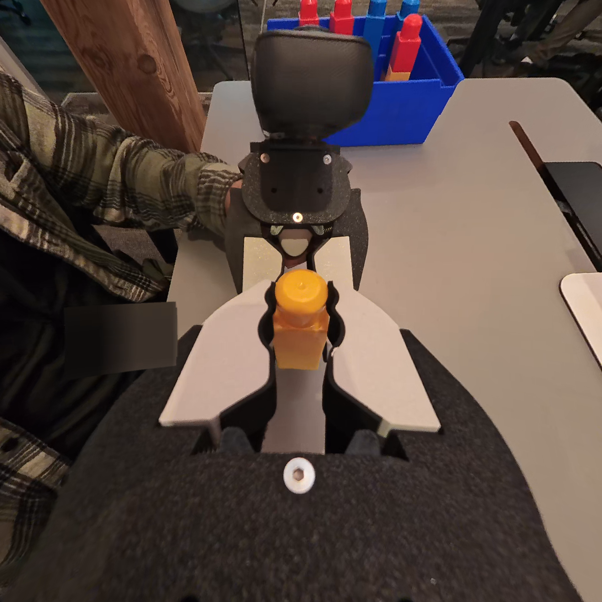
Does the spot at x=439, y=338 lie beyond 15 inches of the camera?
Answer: nope
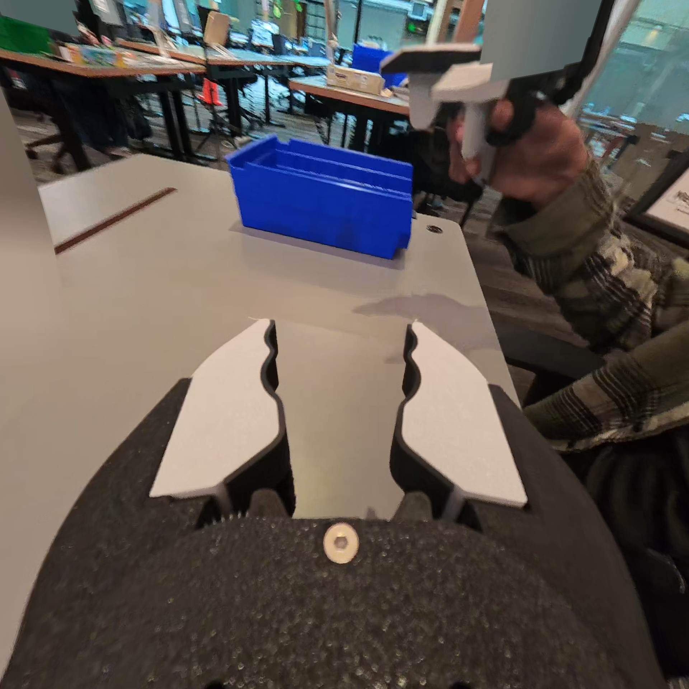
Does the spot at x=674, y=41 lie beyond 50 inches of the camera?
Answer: yep
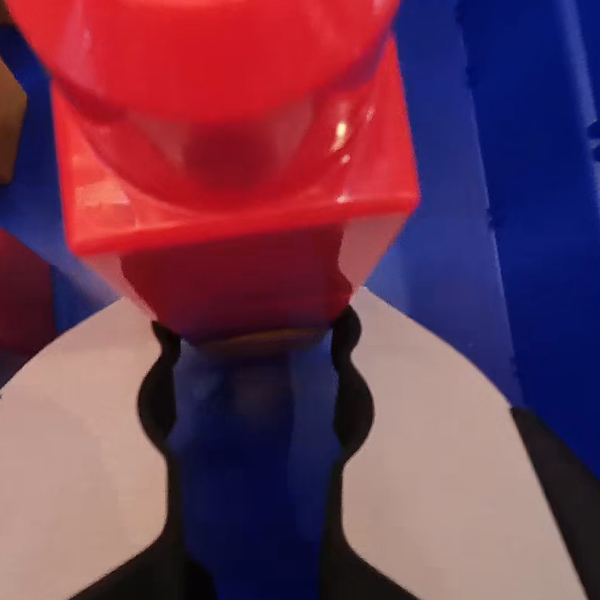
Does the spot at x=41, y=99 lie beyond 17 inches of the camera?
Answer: nope
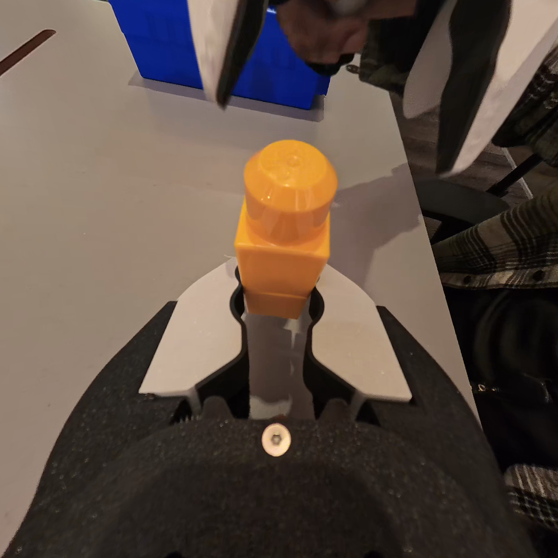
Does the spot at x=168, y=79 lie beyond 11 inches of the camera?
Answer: yep
